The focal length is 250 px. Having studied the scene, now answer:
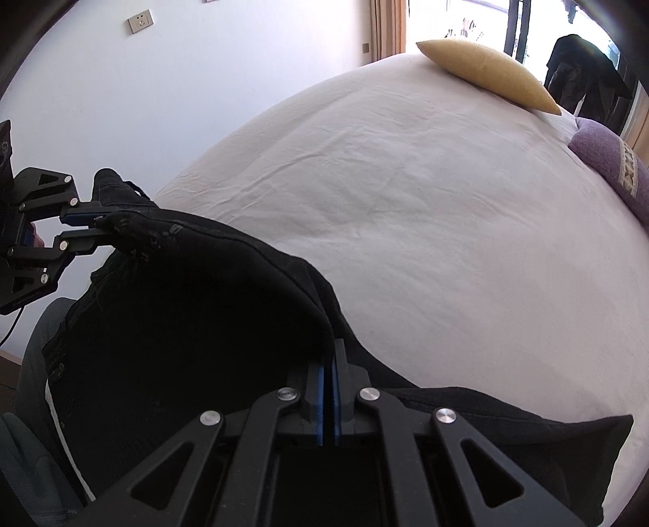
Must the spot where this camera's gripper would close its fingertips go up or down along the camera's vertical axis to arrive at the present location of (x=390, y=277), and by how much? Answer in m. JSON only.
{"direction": "up", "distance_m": 0.039}

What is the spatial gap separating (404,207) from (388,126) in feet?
0.491

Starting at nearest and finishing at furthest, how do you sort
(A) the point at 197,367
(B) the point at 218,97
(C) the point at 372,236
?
(A) the point at 197,367, (C) the point at 372,236, (B) the point at 218,97

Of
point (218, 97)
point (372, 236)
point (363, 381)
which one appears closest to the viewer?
point (363, 381)

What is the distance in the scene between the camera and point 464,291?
6.92 inches

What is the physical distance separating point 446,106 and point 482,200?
240 millimetres

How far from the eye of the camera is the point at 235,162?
265 mm

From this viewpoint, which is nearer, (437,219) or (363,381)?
(363,381)

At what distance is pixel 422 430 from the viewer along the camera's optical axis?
0.062 meters

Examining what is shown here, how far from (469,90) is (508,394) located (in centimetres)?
58.9

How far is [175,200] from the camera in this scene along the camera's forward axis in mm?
250

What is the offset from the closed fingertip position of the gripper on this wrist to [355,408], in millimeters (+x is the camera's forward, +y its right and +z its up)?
(-55, 8, -5)

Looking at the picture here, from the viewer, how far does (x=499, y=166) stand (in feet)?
0.788

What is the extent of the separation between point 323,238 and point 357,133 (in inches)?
6.52

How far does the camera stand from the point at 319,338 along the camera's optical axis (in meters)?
0.104

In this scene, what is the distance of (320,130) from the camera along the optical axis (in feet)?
0.919

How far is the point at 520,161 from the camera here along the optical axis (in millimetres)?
247

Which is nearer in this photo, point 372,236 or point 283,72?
point 372,236

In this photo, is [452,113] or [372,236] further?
[452,113]

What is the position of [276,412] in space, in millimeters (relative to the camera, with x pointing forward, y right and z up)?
(68, -15, -40)

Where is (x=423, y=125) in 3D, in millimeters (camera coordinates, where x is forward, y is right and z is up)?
(279, 134, 217)

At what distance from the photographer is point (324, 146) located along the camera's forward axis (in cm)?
26.3

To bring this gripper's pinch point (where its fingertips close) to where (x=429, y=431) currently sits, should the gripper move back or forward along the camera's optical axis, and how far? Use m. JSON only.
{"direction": "back", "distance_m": 0.068}

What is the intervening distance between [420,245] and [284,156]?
182 millimetres

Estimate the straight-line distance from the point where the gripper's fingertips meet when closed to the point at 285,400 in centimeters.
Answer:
5.7

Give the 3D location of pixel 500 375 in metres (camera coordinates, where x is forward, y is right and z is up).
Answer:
(0.142, 0.128, -0.070)

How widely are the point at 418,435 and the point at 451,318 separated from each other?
0.412 feet
